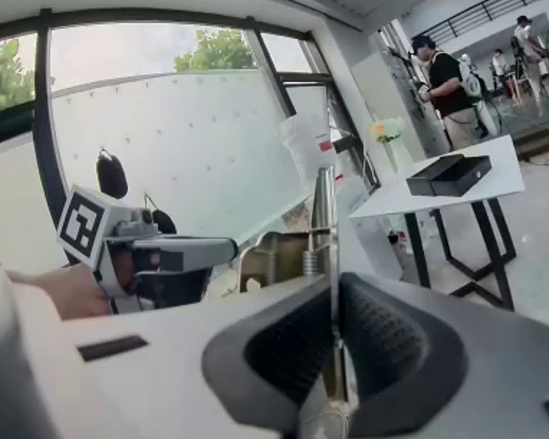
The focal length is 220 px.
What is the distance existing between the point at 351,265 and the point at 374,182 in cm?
159.4

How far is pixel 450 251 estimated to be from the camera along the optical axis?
130.8 cm

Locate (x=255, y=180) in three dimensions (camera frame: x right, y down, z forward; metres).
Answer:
(-0.149, -0.281, 1.622)

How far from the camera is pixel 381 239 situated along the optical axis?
1.37m

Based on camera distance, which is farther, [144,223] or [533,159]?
[533,159]

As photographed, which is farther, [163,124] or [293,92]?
[293,92]

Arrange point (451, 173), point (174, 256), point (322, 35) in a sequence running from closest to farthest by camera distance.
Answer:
point (174, 256) → point (451, 173) → point (322, 35)

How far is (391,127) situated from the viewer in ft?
2.87

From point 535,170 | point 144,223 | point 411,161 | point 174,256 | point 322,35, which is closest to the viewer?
point 174,256

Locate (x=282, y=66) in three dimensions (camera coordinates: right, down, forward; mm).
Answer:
(3, -1574, 1933)

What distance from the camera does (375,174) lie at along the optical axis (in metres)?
2.44

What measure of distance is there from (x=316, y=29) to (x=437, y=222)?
2.61 metres

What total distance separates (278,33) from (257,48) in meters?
0.53

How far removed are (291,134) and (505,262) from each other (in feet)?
5.12

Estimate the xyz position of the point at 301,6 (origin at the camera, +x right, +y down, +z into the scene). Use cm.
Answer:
(13.4, -230.1, 166.9)

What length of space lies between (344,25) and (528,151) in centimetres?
304.5

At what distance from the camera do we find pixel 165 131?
1.31 m

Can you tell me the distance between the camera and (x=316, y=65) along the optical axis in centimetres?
220.6

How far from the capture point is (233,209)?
1522 mm

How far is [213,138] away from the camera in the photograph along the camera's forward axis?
1.48m

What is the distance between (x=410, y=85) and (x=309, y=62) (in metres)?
1.36

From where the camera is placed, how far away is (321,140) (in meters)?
1.19

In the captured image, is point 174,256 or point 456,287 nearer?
point 174,256
